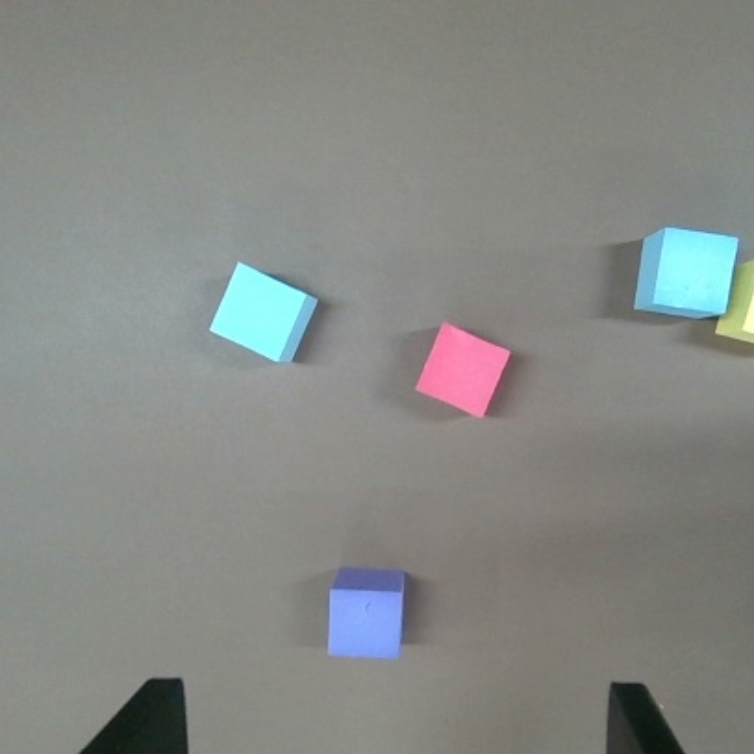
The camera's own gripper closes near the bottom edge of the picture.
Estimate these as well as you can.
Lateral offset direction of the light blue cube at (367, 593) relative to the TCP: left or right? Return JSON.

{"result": "left"}

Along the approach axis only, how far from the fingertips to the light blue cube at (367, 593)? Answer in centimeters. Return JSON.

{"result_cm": 43.1}

